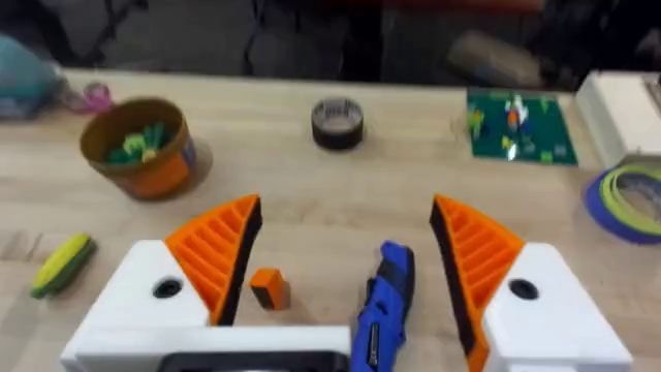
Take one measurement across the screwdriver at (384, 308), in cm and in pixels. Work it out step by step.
Physical size ≈ 5.1 cm
Endpoints: (364, 304), (407, 314)
Size in pixels = sqrt((407 - 364)^2 + (314 - 304)^2) = 44 px
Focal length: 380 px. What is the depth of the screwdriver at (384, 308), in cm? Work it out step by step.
Depth = focal length * physical size / size in pixels = 380 * 5.1 / 44 = 44.0 cm
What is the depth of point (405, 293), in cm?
44.4
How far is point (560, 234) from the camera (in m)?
0.525
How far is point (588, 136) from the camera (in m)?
0.627
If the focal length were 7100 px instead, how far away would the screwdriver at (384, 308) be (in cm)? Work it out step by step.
Depth = focal length * physical size / size in pixels = 7100 * 5.1 / 44 = 823.0 cm
